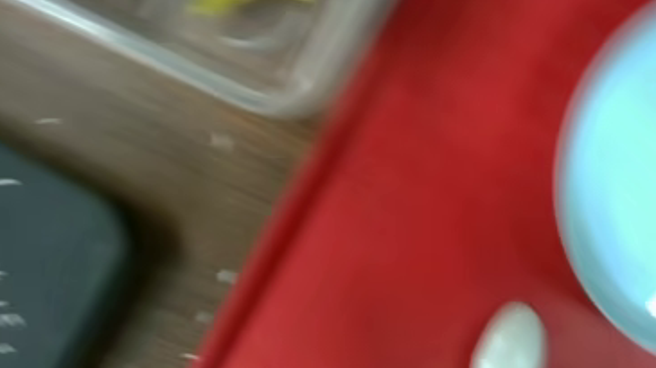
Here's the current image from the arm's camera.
- Depth estimate for point (486, 334), please. (Unit: mm)
= 286
- Camera-to-point (475, 210) range? (Unit: mm)
= 279
- Find the depth of point (356, 228). (Unit: mm)
= 278
- How far back from the lens is point (157, 124)? (Unit: mm)
= 271
- Compute the depth of point (412, 113) in camera coordinates. (Unit: mm)
= 273
- From this vantage point, how far off is point (286, 241)? (Unit: mm)
= 277
- Depth of point (130, 332) from the viewer? (Unit: mm)
= 280
